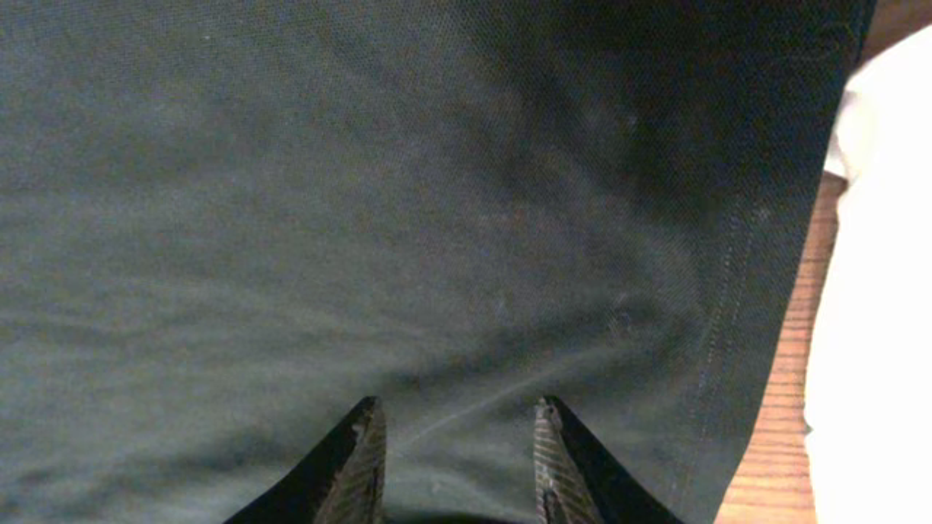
Which sideways move, left or right, lines the gripper up with the white cloth at [868, 384]? Right
Is the white cloth at [868, 384] sitting left or right of the black fabric garment at [444, 205] in the photo? Right
As the frame is displayed, does the black fabric garment at [444, 205] sit down or up from the white cloth at [868, 384]? Up
